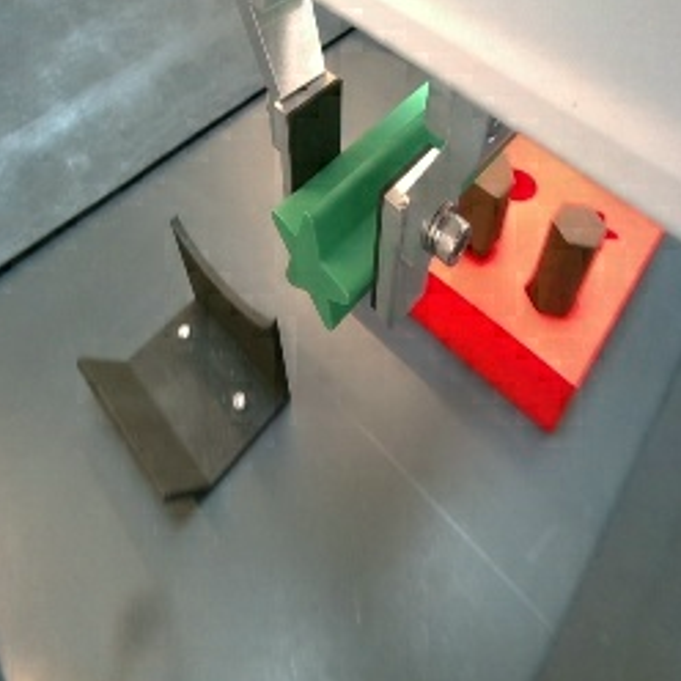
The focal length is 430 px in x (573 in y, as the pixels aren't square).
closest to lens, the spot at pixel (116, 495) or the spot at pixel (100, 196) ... The spot at pixel (116, 495).
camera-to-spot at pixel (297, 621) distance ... 263 millimetres.
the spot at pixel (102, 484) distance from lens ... 308 millimetres.
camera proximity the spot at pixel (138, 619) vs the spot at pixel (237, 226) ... The spot at pixel (138, 619).
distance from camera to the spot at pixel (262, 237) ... 424 millimetres.
